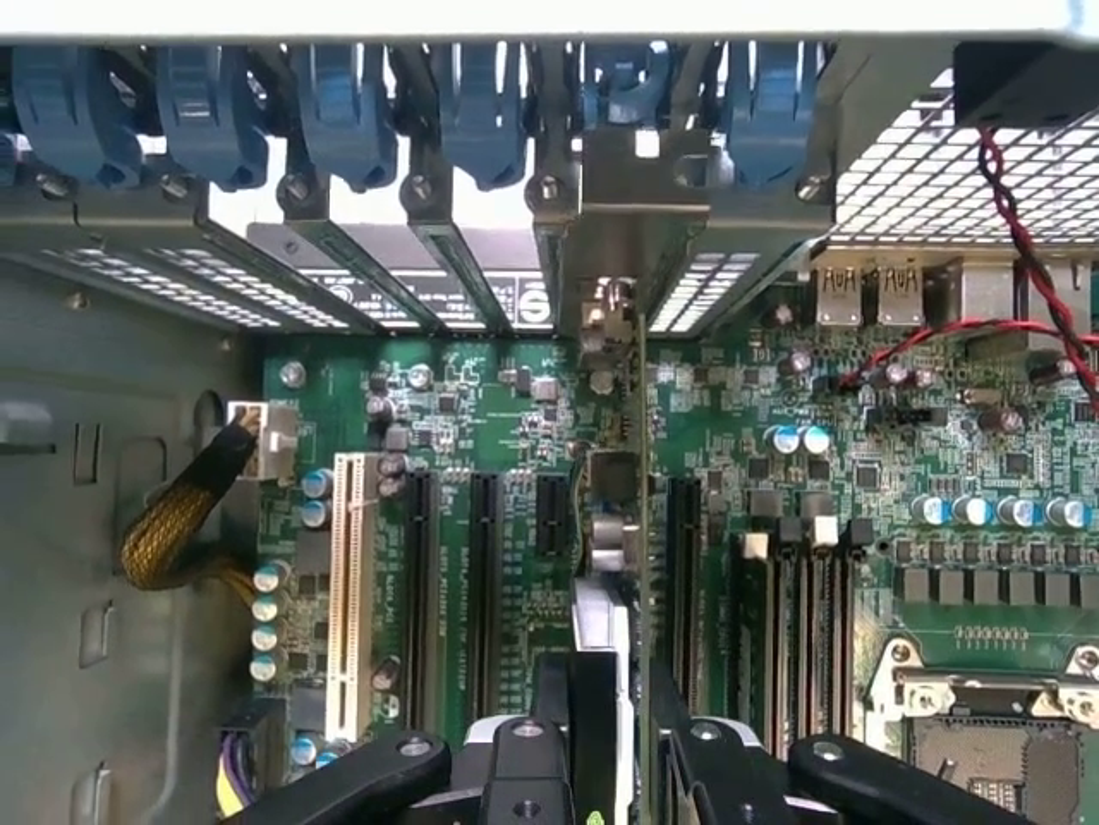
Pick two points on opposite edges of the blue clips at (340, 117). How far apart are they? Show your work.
True span ≈ 1.2 cm
Endpoints: (305, 123), (388, 110)
Span in pixels = √((388 - 305)² + (123 - 110)²) = 84 px
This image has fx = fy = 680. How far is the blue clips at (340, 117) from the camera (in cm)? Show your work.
Distance = focal length · true span / span in pixels = 680 · 1.2 / 84 = 9.7 cm
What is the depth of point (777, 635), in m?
0.205
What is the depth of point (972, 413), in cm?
21.0
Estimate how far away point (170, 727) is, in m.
0.186
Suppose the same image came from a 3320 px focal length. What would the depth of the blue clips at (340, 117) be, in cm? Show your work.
Distance = focal length · true span / span in pixels = 3320 · 1.2 / 84 = 47.4 cm
